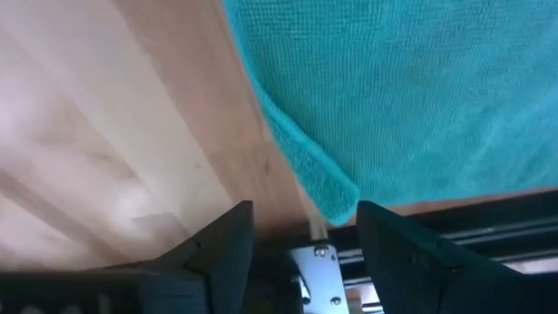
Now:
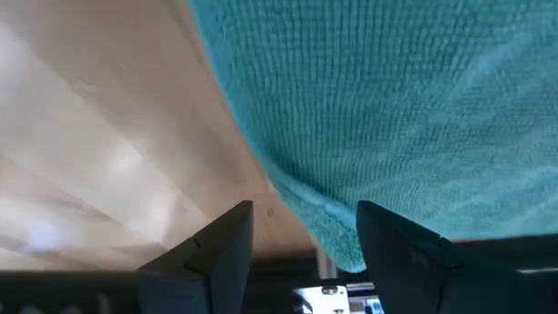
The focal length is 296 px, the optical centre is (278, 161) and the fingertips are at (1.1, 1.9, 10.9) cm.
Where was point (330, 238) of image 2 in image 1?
[315, 184]
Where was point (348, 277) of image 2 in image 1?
[339, 239]
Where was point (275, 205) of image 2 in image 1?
[271, 158]
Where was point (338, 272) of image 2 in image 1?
[328, 231]
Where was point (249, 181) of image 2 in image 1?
[249, 129]
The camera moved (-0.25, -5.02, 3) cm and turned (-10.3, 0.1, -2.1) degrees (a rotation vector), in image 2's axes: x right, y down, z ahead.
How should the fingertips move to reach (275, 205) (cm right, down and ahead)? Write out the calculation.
Same point in image 1: (271, 158)
Lens distortion: small
With the camera's turn undone = (271, 158) rotated by (10.3, -0.1, 2.1) degrees = (271, 104)
Disparity in y = 104 - 205 = -101 px
Pixels from centre = 104 - 161 = -57 px
Depth = (focal length * move down - pixels from centre * move ahead) / disparity = (296 * (-5.02) - (-57) * 3) / (-101) = (-1485.92 - (-171)) / (-101) = -1314.92 / (-101) = 13.0 cm
Right of the camera = (x - centre x) * depth / focal length = (275 - 278) * 13.0 / 296 = -0.1 cm
Down from the camera = (y - centre y) * depth / focal length = (205 - 161) * 13.0 / 296 = 1.9 cm
Offset = (right, down, depth) - fingertips = (-0.1, 1.9, 13.0) - (1.1, 1.9, 10.9) = (-1.2, 0.0, 2.1) cm
Is that point where the fingertips would close? no
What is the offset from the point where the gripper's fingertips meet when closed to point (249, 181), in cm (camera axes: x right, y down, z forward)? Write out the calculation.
Same point in image 1: (249, 129)
Lens distortion: small
With the camera's turn undone = (249, 129) rotated by (10.3, -0.1, 2.1) degrees = (250, 72)
Disparity in y = 72 - 181 = -109 px
Pixels from centre = 72 - 161 = -89 px
Depth = (focal length * move down - pixels from centre * move ahead) / disparity = (296 * (-5.02) - (-89) * 3) / (-109) = (-1485.92 - (-267)) / (-109) = -1218.92 / (-109) = 11.2 cm
Right of the camera = (x - centre x) * depth / focal length = (249 - 278) * 11.2 / 296 = -1.1 cm
Down from the camera = (y - centre y) * depth / focal length = (181 - 161) * 11.2 / 296 = 0.8 cm
Offset = (right, down, depth) - fingertips = (-1.1, 0.8, 11.2) - (1.1, 1.9, 10.9) = (-2.2, -1.1, 0.3) cm
Is that point where the fingertips would close? maybe
